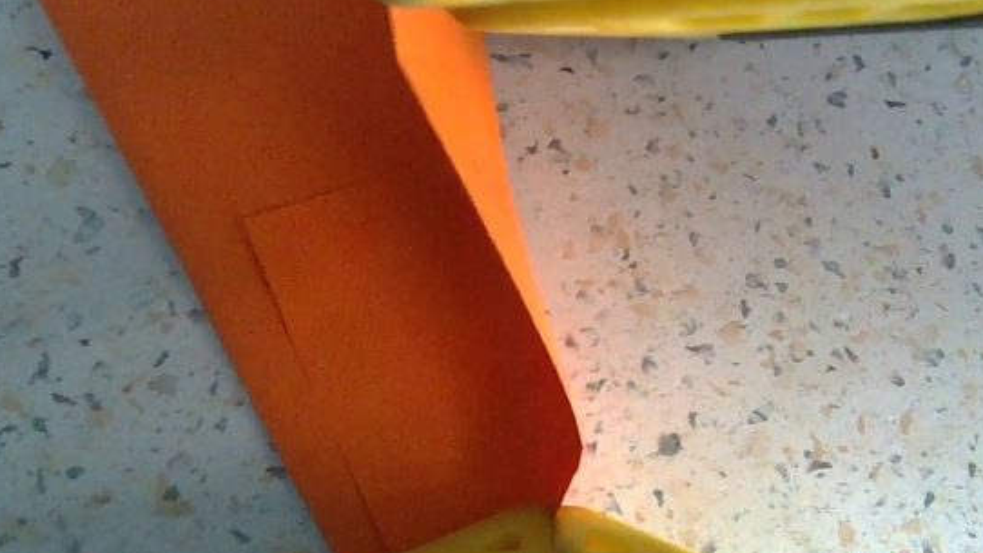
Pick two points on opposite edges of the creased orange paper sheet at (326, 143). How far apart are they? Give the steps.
True size ≈ 5.3 cm
Opposite edges: (166, 229), (485, 60)
Apparent size = √((485 - 166)² + (229 - 60)²) = 361 px
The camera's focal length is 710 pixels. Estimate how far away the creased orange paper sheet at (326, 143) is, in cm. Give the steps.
Distance from the camera = focal length × true size / apparent size = 710 × 5.3 / 361 = 10.4 cm
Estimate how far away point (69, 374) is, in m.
0.091
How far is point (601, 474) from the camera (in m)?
0.102
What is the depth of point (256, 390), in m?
0.094
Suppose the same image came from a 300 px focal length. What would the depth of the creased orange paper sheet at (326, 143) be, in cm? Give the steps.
Distance from the camera = focal length × true size / apparent size = 300 × 5.3 / 361 = 4.4 cm
